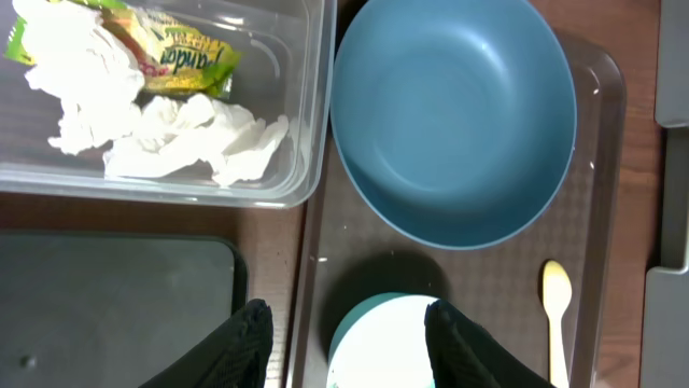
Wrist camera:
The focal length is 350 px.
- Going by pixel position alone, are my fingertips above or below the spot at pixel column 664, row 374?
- In the image, the fingertips are above the spot at pixel column 664, row 374.
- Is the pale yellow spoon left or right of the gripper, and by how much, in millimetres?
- Close to 200mm to the right.
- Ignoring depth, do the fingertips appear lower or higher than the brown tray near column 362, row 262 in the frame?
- The fingertips are lower in the frame.
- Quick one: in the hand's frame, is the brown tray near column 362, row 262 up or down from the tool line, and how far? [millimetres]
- It's 102mm down in the gripper's frame.
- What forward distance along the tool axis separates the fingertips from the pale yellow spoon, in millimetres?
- About 192mm.
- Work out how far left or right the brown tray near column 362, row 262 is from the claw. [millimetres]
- Best guess: 13mm to the right.
